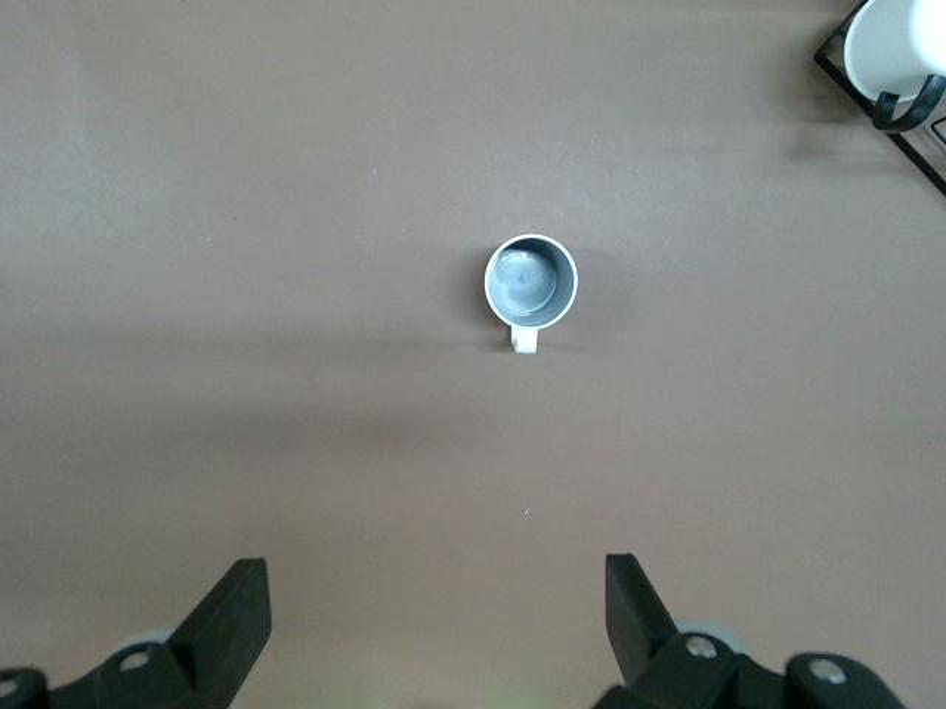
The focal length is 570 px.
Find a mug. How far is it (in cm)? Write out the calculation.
Pixel: (529, 272)
Endpoints: (493, 312), (574, 266)
Size in the image = √((574 - 493)² + (312 - 266)²) = 93 px
Actual size ≈ 8.9 cm
Distance from the camera = focal length × actual size / size in the image = 570 × 8.9 / 93 = 54.5 cm
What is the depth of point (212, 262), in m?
0.592
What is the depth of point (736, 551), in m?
0.649
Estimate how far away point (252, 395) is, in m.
0.617
